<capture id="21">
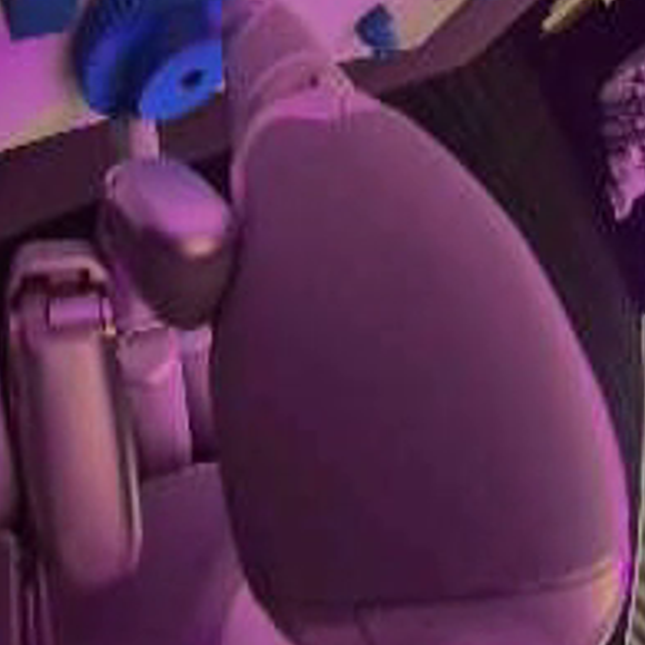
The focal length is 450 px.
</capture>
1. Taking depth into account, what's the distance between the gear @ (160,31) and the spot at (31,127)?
5.8 cm
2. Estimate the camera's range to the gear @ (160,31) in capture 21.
9.9 cm
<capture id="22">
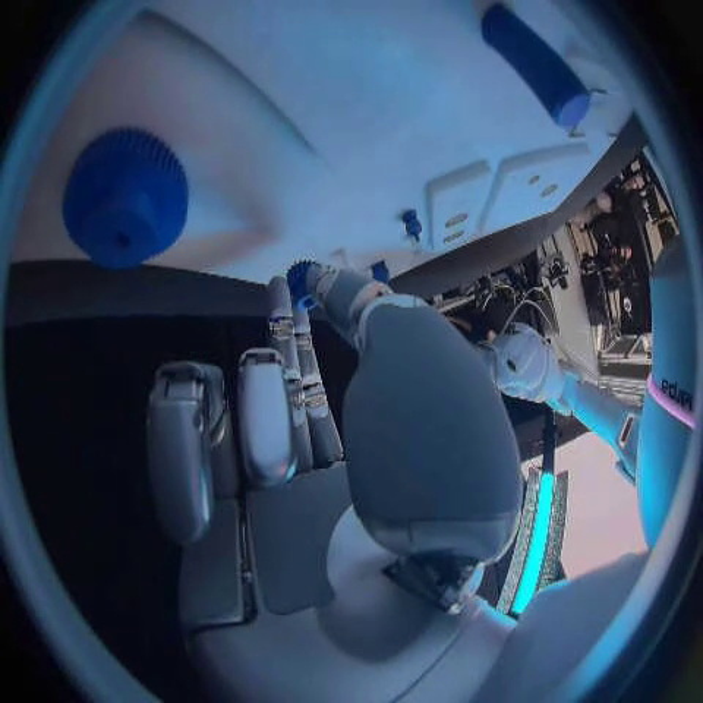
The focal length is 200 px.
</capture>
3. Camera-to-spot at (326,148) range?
7.5 cm
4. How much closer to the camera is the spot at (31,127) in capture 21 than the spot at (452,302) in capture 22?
135.2 cm
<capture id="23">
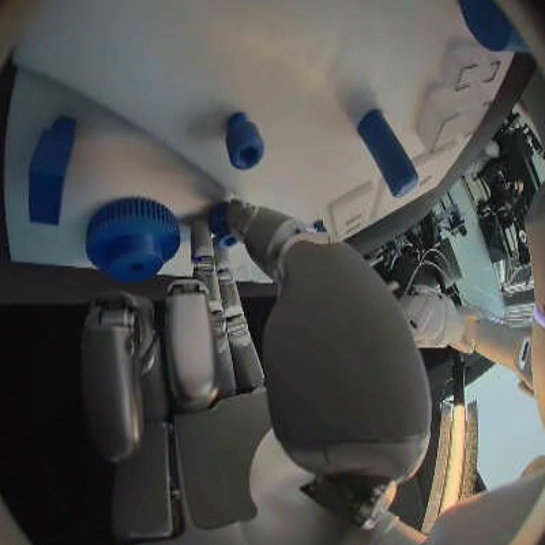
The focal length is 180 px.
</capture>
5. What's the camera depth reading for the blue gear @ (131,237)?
8.2 cm
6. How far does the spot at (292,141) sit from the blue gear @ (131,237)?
9.5 cm
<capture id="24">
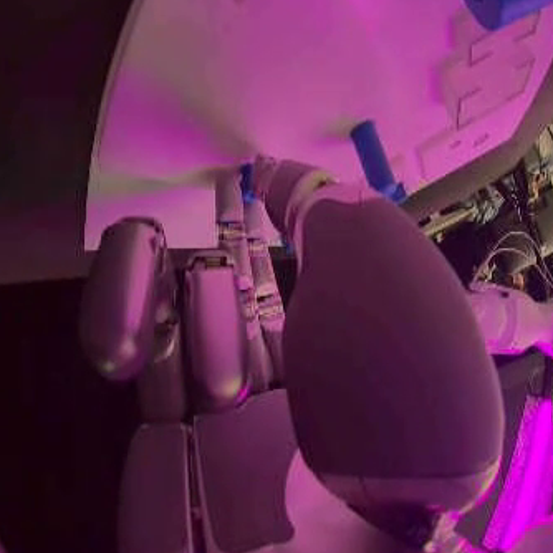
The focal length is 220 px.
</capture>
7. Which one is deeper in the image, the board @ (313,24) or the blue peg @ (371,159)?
The blue peg
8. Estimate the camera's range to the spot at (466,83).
8.1 cm
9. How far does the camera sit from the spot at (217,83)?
7.0 cm
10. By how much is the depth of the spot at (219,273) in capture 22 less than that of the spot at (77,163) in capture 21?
4.0 cm
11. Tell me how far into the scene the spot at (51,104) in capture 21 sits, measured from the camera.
11.7 cm
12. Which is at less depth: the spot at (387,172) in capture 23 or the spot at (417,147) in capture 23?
The spot at (387,172) in capture 23
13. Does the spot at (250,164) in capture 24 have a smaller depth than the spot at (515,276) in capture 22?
Yes
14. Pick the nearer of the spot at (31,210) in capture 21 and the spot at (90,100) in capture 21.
The spot at (90,100) in capture 21
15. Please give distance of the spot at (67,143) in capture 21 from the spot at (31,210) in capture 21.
4.4 cm
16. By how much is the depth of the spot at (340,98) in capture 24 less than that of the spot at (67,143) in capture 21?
6.3 cm
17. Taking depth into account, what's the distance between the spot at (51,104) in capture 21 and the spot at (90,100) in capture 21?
2.5 cm
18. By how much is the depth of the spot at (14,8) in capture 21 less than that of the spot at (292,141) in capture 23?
3.6 cm
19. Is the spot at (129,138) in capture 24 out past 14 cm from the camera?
No
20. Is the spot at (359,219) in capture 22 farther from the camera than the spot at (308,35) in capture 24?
Yes
